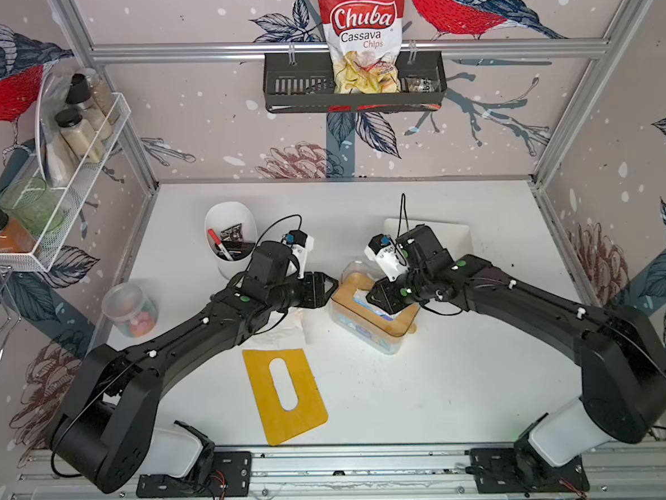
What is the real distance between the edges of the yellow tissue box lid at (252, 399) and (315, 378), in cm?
13.3
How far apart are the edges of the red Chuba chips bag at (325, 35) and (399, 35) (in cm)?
15.4
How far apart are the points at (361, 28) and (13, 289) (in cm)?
83.2
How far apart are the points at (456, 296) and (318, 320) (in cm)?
40.1
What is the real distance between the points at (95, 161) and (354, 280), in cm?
60.3
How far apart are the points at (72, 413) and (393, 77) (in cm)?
80.0
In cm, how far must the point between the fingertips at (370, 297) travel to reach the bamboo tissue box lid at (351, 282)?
8.4
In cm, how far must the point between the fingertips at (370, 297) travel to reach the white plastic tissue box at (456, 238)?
31.0
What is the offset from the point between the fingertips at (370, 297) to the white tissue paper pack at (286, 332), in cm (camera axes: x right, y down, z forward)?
-17.5, 7.1, -1.4
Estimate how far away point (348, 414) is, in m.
0.82
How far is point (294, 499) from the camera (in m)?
0.73
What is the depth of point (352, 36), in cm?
83.4
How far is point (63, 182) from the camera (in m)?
0.72
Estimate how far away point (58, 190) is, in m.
0.71
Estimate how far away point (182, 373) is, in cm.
51.1
